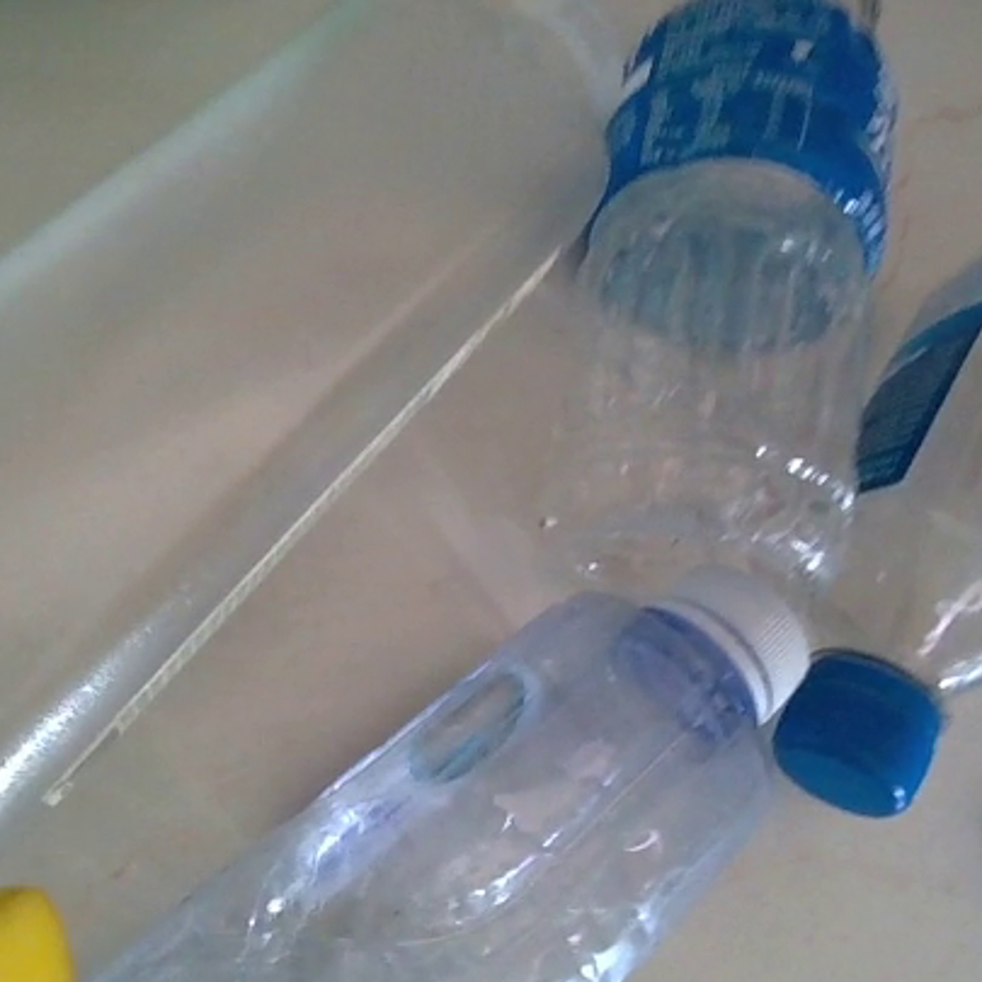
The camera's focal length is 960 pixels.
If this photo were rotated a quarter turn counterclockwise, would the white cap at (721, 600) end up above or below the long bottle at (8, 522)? above
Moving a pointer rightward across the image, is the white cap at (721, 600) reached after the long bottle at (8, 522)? yes
